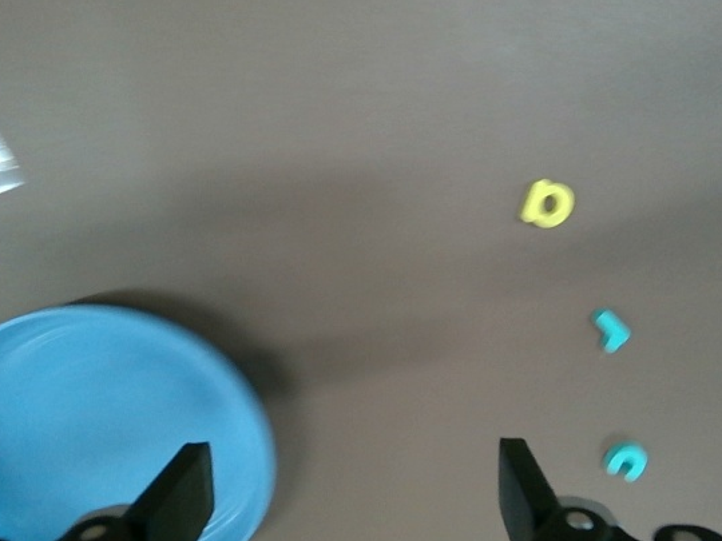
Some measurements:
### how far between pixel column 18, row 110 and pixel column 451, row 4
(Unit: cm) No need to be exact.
24

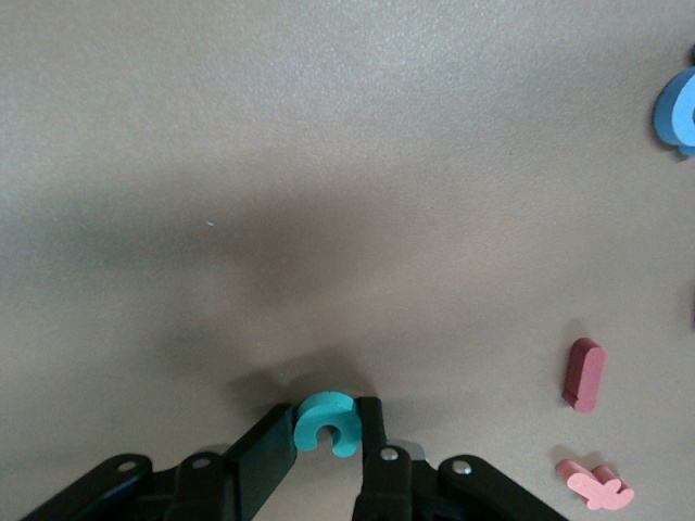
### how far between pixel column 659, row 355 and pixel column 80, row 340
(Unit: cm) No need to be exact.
22

